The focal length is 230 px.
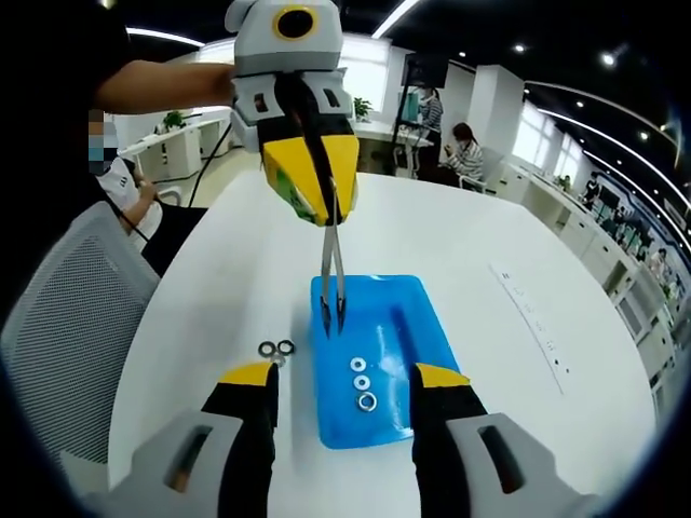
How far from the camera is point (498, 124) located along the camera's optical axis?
8.888ft

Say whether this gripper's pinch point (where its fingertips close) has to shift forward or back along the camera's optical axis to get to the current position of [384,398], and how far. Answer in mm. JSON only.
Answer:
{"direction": "forward", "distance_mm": 65}

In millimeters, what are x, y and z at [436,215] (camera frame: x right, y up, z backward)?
(223, 122, -531)

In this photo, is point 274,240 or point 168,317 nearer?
point 168,317

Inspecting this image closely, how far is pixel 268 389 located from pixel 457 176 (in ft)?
7.182

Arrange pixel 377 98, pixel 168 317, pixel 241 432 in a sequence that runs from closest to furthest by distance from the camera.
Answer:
pixel 241 432 < pixel 168 317 < pixel 377 98

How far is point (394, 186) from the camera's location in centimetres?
65.0

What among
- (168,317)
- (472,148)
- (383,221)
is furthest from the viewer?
(472,148)

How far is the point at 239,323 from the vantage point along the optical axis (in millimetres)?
237

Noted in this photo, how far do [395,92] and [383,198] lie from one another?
12.995ft

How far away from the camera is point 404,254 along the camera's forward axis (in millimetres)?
382

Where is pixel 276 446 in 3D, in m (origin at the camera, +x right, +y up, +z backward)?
(-0.060, -0.157, -0.143)

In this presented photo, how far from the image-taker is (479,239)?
18.56 inches

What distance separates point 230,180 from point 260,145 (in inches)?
110.51

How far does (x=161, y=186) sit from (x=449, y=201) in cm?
344.8

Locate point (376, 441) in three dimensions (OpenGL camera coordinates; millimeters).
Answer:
(20, -121, -120)

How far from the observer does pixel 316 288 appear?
0.229 meters

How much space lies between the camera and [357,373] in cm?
20.9

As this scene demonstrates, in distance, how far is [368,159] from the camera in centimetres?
269.3

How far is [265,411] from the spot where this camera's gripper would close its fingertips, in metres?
0.069

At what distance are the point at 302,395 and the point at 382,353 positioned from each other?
0.314ft

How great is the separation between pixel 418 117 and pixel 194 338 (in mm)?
1898

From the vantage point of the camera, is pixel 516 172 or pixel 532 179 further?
pixel 516 172

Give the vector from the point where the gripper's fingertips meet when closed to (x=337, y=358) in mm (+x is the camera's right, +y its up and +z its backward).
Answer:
(-14, -36, -95)

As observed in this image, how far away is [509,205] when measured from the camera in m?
0.765

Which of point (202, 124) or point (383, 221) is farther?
point (202, 124)

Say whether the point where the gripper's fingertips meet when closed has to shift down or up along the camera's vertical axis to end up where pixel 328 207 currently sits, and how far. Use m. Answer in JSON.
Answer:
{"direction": "up", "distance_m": 0.088}
